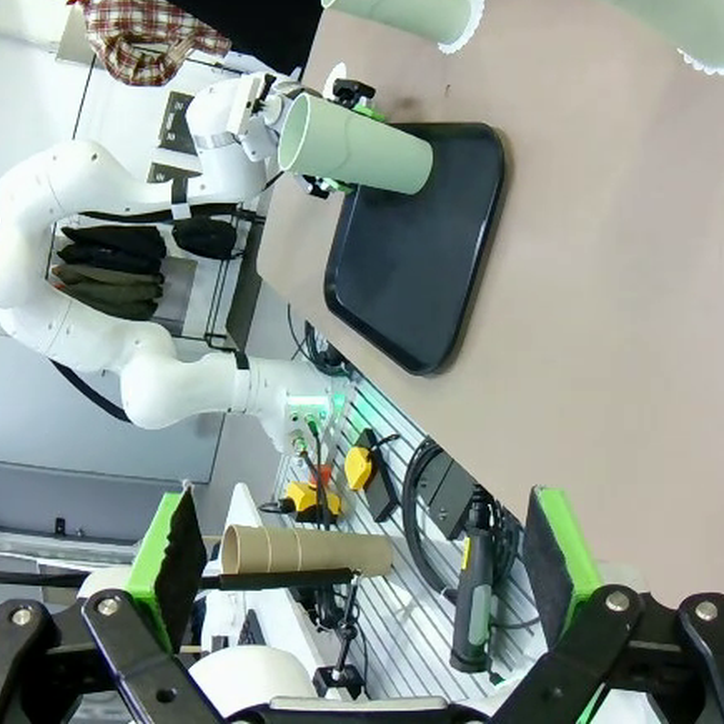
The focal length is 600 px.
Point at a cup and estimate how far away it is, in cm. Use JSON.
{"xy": [335, 142], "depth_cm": 59.2}
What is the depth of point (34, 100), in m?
3.60
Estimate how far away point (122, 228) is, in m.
3.98
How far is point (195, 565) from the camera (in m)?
0.13
